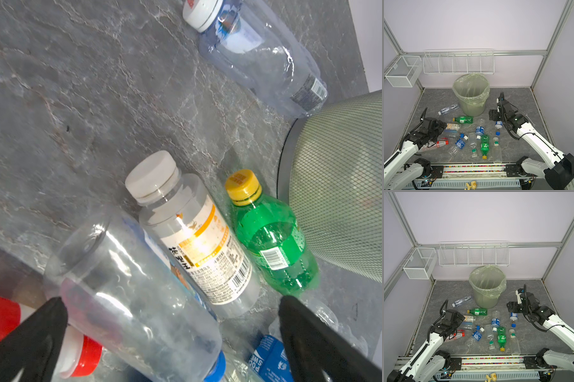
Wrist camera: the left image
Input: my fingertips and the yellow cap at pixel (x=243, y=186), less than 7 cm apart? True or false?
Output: False
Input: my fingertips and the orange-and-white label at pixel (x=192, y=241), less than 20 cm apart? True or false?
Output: True
